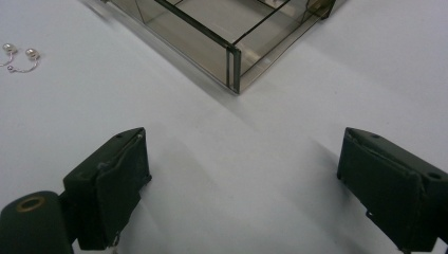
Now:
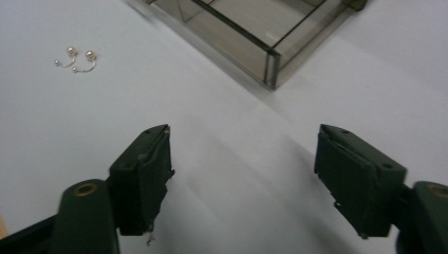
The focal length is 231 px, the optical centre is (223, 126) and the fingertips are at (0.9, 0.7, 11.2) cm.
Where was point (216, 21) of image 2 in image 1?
[177, 22]
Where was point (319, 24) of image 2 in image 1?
[285, 30]
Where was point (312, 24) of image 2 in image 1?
[277, 29]
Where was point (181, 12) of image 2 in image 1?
[140, 12]
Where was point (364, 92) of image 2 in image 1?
[332, 98]
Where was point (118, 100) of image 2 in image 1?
[61, 104]
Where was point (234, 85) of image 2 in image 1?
[195, 89]
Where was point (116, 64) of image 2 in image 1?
[62, 65]
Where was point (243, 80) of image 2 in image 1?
[205, 85]
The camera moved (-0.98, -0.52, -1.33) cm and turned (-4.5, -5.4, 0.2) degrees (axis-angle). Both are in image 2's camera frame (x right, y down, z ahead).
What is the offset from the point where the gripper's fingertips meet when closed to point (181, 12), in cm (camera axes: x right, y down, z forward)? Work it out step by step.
Same point in image 1: (140, 12)
Lens distortion: small
With the camera's turn undone = (140, 12) rotated by (4.5, 5.4, -0.2) degrees = (160, -7)
Disparity in x = 160 - 181 = -21 px
Pixels from centre = 160 - 223 = -63 px
Depth = (focal length × move right - pixels from centre × move ahead) / disparity = (231 × (-0.98) - (-63) × (-1.33)) / (-21) = (-226.38 - 83.79) / (-21) = -310.17 / (-21) = 14.8 cm
Right of the camera = (x - centre x) × depth / focal length = (181 - 223) × 14.8 / 231 = -2.7 cm
Down from the camera = (y - centre y) × depth / focal length = (12 - 126) × 14.8 / 231 = -7.3 cm
Offset = (right, down, depth) - fingertips = (-2.7, -7.3, 14.8) - (0.9, 0.7, 11.2) = (-3.6, -8.0, 3.6) cm
Would the fingertips close on that exact spot? no
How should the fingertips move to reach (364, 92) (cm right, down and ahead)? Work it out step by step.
Same point in image 1: (332, 98)
Lens distortion: small
With the camera's turn undone = (332, 98) rotated by (4.5, 5.4, -0.2) degrees = (362, 77)
Disparity in y = 77 - 92 = -15 px
Pixels from centre = 77 - 126 = -49 px
Depth = (focal length × move down - pixels from centre × move ahead) / disparity = (231 × (-0.52) - (-49) × (-1.33)) / (-15) = (-120.12 - 65.17) / (-15) = -185.29 / (-15) = 12.4 cm
Right of the camera = (x - centre x) × depth / focal length = (364 - 223) × 12.4 / 231 = 7.6 cm
Down from the camera = (y - centre y) × depth / focal length = (92 - 126) × 12.4 / 231 = -1.8 cm
Offset = (right, down, depth) - fingertips = (7.6, -1.8, 12.4) - (0.9, 0.7, 11.2) = (6.7, -2.5, 1.2) cm
Would the fingertips close on that exact spot? no
